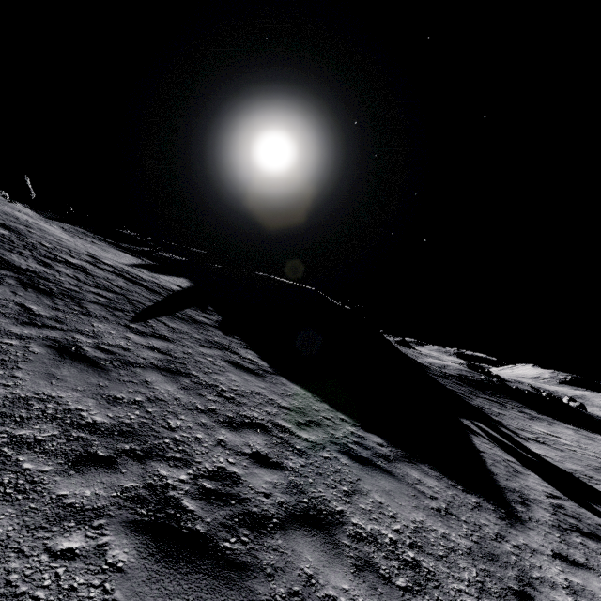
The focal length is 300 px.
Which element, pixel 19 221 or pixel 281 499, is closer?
pixel 281 499

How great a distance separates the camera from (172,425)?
466cm

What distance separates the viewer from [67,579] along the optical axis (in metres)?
2.27

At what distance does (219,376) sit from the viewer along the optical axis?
739cm

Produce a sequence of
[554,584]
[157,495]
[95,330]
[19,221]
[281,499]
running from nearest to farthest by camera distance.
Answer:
1. [157,495]
2. [281,499]
3. [554,584]
4. [95,330]
5. [19,221]

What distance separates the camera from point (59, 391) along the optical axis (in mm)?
4367

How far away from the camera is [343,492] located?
4785 millimetres

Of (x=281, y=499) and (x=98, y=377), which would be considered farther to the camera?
(x=98, y=377)

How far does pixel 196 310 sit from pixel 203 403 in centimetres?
877

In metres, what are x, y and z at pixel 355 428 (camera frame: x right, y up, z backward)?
(1.41, -3.29, -7.71)

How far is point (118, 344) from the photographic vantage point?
267 inches

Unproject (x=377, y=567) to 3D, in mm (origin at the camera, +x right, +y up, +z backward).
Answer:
(911, -3179, -3576)

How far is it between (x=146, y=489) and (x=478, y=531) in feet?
18.2

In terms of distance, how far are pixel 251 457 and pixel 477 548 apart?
3866 mm

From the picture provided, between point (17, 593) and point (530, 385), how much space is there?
6087 cm

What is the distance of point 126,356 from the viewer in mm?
6340

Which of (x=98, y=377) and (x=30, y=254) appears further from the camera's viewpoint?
(x=30, y=254)

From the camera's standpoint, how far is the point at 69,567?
235 cm

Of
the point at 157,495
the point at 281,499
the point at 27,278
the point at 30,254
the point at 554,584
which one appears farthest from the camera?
the point at 30,254

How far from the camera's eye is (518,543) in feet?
17.8

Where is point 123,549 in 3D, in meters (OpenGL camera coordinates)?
(-1.55, -2.18, -2.63)

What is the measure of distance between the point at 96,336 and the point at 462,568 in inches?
307

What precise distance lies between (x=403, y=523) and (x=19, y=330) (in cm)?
745
